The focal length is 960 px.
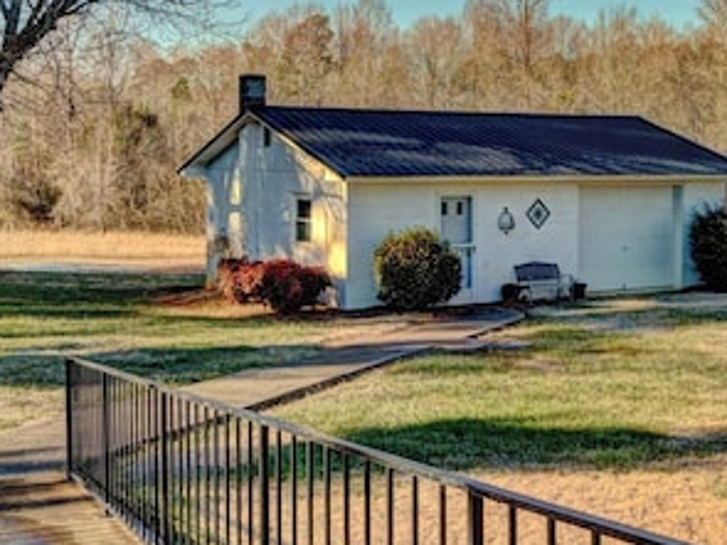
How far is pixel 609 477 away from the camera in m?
6.68

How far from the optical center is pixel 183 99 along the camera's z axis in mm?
35522

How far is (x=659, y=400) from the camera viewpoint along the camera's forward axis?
9335mm

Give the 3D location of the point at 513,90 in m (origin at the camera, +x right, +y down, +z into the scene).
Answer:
(5.32, -6.46, 33.30)

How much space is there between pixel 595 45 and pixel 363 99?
8615 mm

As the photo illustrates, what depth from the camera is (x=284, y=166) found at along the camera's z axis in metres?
18.2

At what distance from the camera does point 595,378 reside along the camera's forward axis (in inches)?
416

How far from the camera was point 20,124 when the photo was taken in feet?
85.0

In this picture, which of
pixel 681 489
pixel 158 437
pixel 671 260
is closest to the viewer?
pixel 158 437

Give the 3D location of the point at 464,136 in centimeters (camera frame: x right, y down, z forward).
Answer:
(210, -281, 1965)

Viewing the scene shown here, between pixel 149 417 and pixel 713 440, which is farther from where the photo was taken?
pixel 713 440

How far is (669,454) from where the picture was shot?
23.8 feet

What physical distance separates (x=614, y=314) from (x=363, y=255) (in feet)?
14.5

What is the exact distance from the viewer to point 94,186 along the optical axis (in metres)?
33.2

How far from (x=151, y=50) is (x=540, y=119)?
8916 millimetres

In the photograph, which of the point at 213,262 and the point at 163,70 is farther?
the point at 163,70

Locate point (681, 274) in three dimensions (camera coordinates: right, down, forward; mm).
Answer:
(6799, 61, 20004)

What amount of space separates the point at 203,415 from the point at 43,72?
610 inches

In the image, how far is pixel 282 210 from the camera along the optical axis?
1834 cm

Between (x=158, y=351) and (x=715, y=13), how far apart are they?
1008 inches

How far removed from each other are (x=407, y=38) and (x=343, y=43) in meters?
2.60

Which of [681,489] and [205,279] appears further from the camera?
[205,279]

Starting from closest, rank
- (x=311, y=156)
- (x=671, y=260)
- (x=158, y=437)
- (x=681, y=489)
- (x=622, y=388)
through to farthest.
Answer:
(x=158, y=437) → (x=681, y=489) → (x=622, y=388) → (x=311, y=156) → (x=671, y=260)
